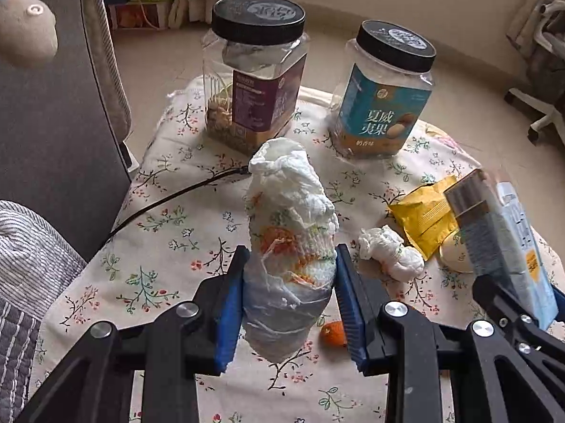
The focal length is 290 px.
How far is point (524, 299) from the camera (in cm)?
12.0
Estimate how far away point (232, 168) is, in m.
0.33
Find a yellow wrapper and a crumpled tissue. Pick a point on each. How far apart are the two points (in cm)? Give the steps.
Yellow wrapper: pixel (429, 213), depth ≈ 30.4 cm
Crumpled tissue: pixel (391, 251), depth ≈ 26.2 cm
Gap in the image plane ≈ 6.8 cm
Depth gap = 30.4 − 26.2 = 4.2 cm
Distance = √(gap in the image plane² + depth gap²) = √(6.8² + 4.2²) = 8.0 cm
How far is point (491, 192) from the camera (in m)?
0.15
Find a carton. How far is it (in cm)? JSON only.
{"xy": [508, 249], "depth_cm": 13.5}
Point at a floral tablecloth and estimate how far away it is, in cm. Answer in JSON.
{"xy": [184, 249], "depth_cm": 26.2}
